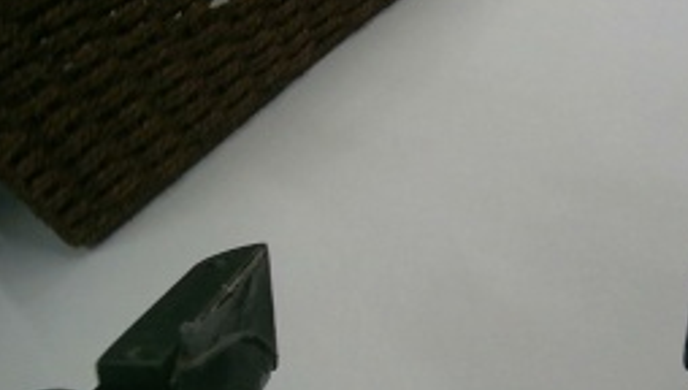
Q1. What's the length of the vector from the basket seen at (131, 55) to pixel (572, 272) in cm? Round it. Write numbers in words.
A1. twenty-three centimetres

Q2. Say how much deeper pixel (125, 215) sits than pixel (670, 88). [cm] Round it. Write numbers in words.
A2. six centimetres

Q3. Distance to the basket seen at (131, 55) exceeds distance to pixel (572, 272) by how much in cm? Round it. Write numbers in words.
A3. eight centimetres

